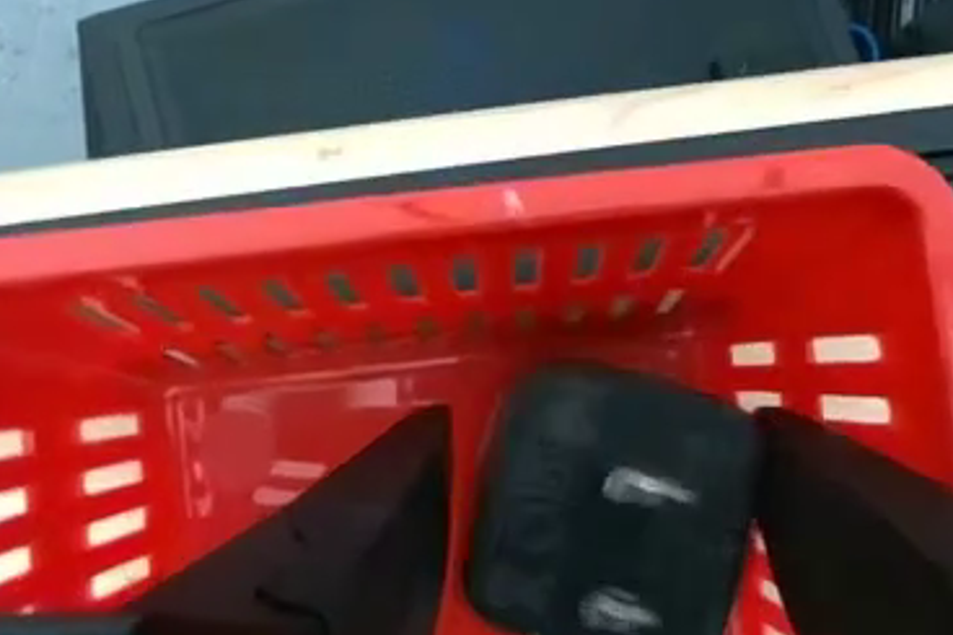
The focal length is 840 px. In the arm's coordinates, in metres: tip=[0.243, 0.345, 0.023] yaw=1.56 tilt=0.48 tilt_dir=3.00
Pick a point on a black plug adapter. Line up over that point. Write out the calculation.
Black plug adapter: pixel (609, 511)
Going straight down, the gripper lands at: (599, 436)
Offset right in the image ≈ -0.002 m
Offset up in the image ≈ -0.007 m
Image right, in the arm's axes = (cos(yaw), sin(yaw)) = (cos(1.56), sin(1.56)) = (0.011, 1.000)
Image up, in the arm's axes = (-sin(yaw), cos(yaw)) = (-1.000, 0.011)
Move = offset right · image right + offset up · image up = -0.002 · (0.011, 1.000) + (-0.007) · (-1.000, 0.011) = (0.007, -0.002) m
Target = tip + move = (0.243, 0.345) + (0.007, -0.002) = (0.250, 0.343) m
Length of the move = √(0.007² + (-0.002)²) = 0.007 m
Already lined up (within 0.02 m)? 0.007 < 0.02, so yes
